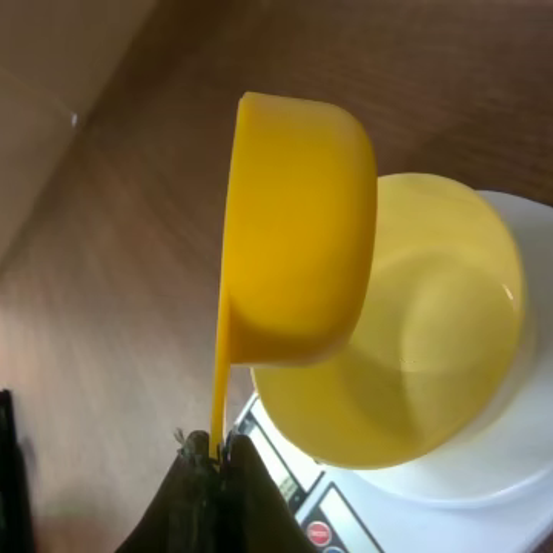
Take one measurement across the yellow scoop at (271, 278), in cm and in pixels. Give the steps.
Real size ~ 3.0 cm
Opposite edges: (221, 274), (365, 286)
Size in the image = sqrt((365 - 221)**2 + (286 - 274)**2) = 144 px
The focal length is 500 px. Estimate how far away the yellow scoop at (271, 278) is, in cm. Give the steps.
Depth = focal length * real size / size in the image = 500 * 3.0 / 144 = 10.4 cm
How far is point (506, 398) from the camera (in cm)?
17.0
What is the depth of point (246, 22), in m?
0.561
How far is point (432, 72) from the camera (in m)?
0.330
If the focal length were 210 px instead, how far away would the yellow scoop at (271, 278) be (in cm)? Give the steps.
Depth = focal length * real size / size in the image = 210 * 3.0 / 144 = 4.4 cm
